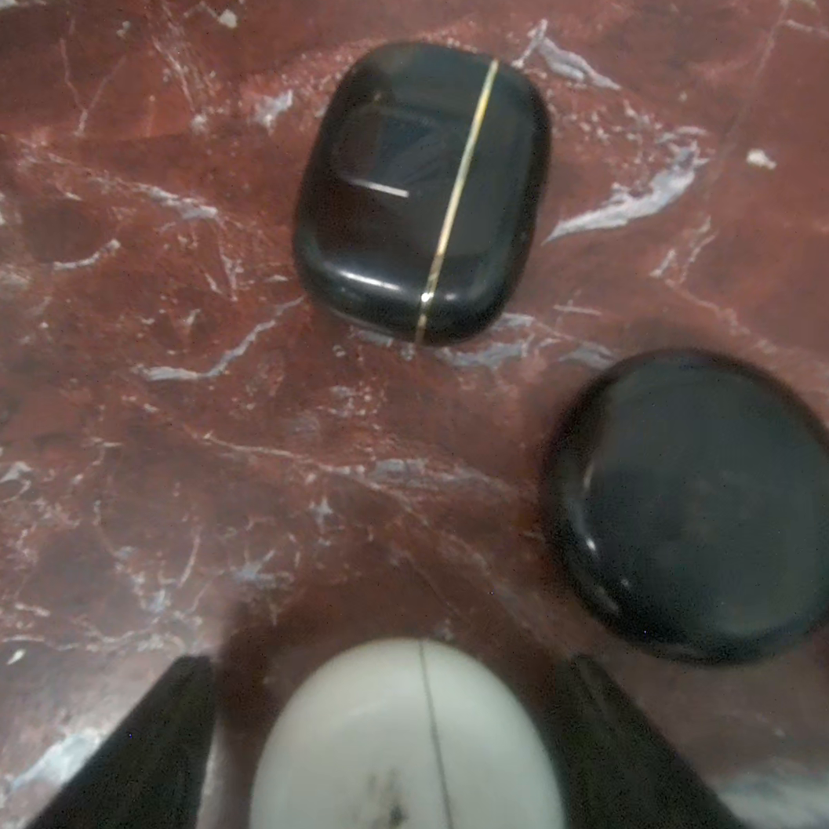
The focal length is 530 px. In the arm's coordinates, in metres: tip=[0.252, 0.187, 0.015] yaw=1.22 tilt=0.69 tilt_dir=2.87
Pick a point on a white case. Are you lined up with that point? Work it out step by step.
White case: at (409, 758)
Going straight down, the gripper lands at: (381, 683)
Offset right in the image ≈ 0.005 m
Offset up in the image ≈ -0.005 m
Image right, in the arm's axes = (cos(yaw), sin(yaw)) = (cos(1.22), sin(1.22)) = (0.344, 0.939)
Image up, in the arm's axes = (-sin(yaw), cos(yaw)) = (-0.939, 0.344)
Move = offset right × image right + offset up × image up = 0.005 × (0.344, 0.939) + (-0.005) × (-0.939, 0.344) = (0.006, 0.003) m
Target = tip + move = (0.252, 0.187) + (0.006, 0.003) = (0.258, 0.190) m
Distance to move = √(0.006² + 0.003²) = 0.007 m
Lined up (within 0.02 m)? 0.007 < 0.02, so yes
